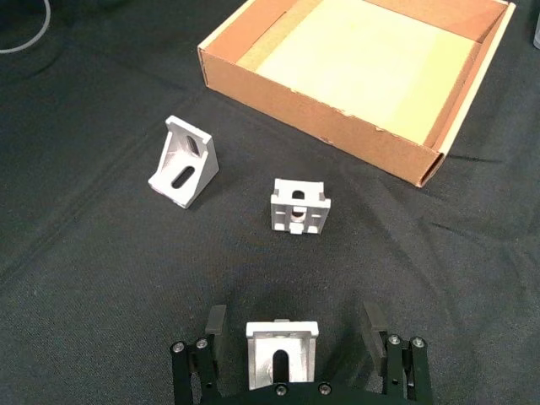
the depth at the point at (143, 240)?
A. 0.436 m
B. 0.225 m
B. 0.225 m
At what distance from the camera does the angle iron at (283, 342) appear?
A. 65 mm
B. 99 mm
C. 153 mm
C. 153 mm
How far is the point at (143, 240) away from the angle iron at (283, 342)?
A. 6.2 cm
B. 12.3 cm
B. 12.3 cm
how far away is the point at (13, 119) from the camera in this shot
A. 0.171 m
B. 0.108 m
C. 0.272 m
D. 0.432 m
C. 0.272 m
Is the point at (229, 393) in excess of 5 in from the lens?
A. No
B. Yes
B. Yes
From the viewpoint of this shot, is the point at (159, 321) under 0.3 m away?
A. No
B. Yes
B. Yes
